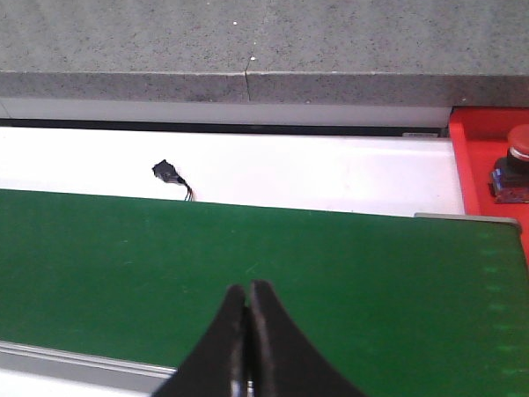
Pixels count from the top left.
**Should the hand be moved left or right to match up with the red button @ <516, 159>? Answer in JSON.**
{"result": "right"}

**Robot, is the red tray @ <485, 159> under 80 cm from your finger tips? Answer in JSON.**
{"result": true}

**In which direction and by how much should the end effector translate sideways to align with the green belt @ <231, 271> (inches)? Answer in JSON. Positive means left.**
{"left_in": 0.6}

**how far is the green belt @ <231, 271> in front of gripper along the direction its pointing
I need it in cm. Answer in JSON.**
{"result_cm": 20.4}

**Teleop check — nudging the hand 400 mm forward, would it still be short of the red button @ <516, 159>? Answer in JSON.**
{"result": false}

